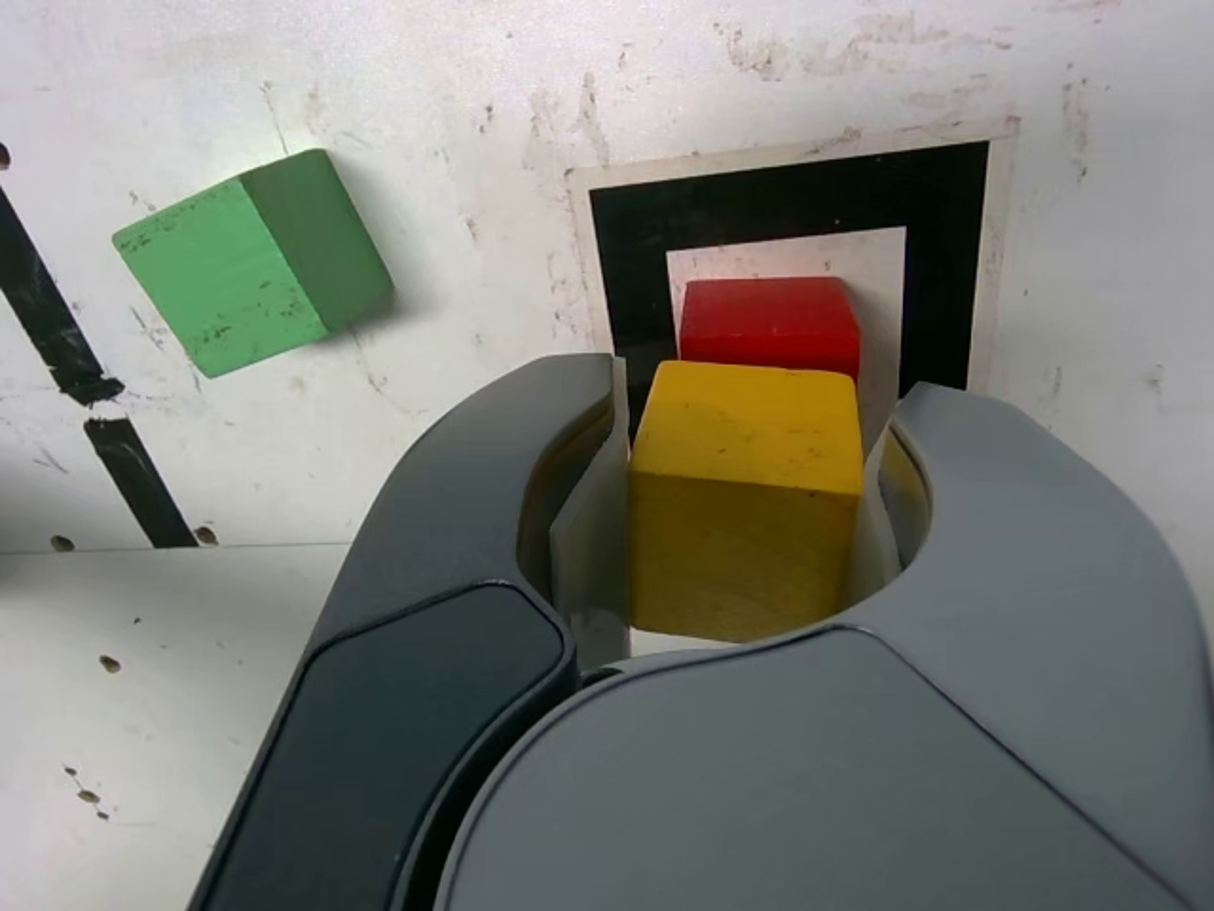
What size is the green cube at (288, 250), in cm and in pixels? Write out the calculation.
True size ~ 5.5 cm
Endpoints: (162, 313), (357, 216)
Size in pixels = sqrt((357 - 162)**2 + (313 - 216)**2) = 218 px
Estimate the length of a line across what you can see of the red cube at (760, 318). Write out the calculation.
True size ~ 4.2 cm
Endpoints: (684, 309), (859, 331)
Size in pixels = sqrt((859 - 684)**2 + (331 - 309)**2) = 176 px
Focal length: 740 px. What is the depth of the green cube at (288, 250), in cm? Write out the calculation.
Distance from the camera = focal length * true size / size in pixels = 740 * 5.5 / 218 = 18.7 cm
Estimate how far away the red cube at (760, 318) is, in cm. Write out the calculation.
Distance from the camera = focal length * true size / size in pixels = 740 * 4.2 / 176 = 17.7 cm
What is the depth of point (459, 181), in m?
0.197
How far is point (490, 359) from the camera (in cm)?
22.3
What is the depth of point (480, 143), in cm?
19.1
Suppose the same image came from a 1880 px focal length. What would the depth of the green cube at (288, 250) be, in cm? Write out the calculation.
Distance from the camera = focal length * true size / size in pixels = 1880 * 5.5 / 218 = 47.4 cm
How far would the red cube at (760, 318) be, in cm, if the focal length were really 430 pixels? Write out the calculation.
Distance from the camera = focal length * true size / size in pixels = 430 * 4.2 / 176 = 10.3 cm
